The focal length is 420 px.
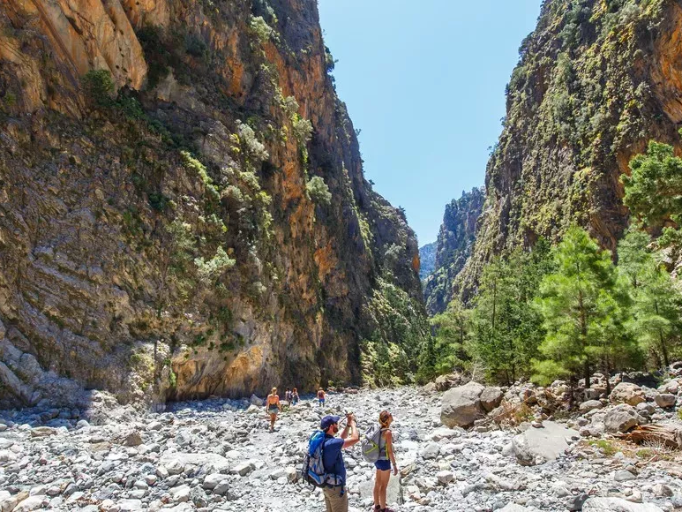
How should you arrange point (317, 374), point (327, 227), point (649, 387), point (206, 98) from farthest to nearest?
1. point (327, 227)
2. point (317, 374)
3. point (206, 98)
4. point (649, 387)

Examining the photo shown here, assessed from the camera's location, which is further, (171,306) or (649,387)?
(171,306)

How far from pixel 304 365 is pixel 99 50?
88.2 feet

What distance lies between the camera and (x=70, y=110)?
20493 mm

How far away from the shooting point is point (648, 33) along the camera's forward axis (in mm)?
38594

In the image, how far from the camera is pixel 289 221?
125 feet

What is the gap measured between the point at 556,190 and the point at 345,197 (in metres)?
28.9

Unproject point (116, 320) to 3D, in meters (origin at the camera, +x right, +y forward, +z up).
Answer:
(-9.57, 17.95, -2.73)

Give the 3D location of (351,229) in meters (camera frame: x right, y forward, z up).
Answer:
(1.66, 63.52, 4.07)

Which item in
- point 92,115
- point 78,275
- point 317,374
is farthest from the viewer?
point 317,374

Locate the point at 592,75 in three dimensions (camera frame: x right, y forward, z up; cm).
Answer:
(2890, 4759, 2070)

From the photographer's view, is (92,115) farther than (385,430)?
Yes

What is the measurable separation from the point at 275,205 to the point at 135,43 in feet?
48.4

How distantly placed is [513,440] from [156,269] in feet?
57.7

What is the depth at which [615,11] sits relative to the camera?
47123 millimetres

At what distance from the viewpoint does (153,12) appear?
90.3 ft

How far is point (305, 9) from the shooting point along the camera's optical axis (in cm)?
6247

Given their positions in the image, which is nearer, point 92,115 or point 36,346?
point 36,346

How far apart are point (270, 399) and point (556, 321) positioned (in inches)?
436

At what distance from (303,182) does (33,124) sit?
25007 millimetres

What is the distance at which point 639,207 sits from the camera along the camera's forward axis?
31.7ft

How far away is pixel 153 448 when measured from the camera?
10.3 meters

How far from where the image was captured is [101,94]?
860 inches
